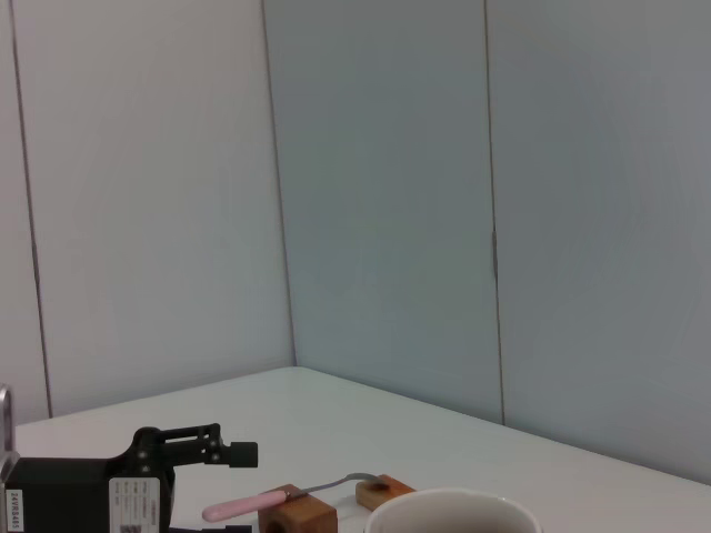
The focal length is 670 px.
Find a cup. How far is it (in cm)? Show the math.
Pixel: (438, 510)
Edges: (374, 510), (529, 510)
Span in pixels = 529 - 374 = 155 px
True span ≈ 7.0 cm
Depth = focal length × true span / span in pixels = 670 × 7.0 / 155 = 30.3 cm
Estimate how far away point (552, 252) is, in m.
0.630
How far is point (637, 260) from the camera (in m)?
0.565
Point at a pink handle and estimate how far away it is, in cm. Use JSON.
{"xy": [223, 511], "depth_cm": 44.3}
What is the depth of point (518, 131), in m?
0.645
